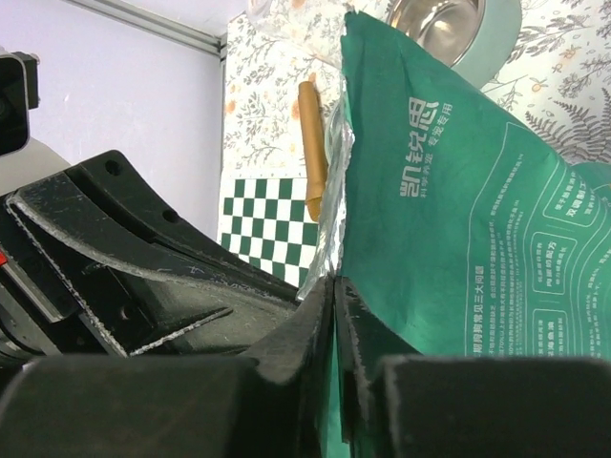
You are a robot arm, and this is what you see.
Tell me the distance from the viewpoint to pixel (x=380, y=346). 0.083 m.
distance from pixel (x=545, y=382) to pixel (x=380, y=346)? 0.053 m.
Which is the far one, pixel (x=8, y=325) or pixel (x=446, y=94)? Pixel (x=8, y=325).
Pixel (x=545, y=382) and pixel (x=243, y=225): which of them is farther from the lens? Pixel (x=243, y=225).
Find the distance between pixel (x=564, y=286) and the camera. 0.183 m.
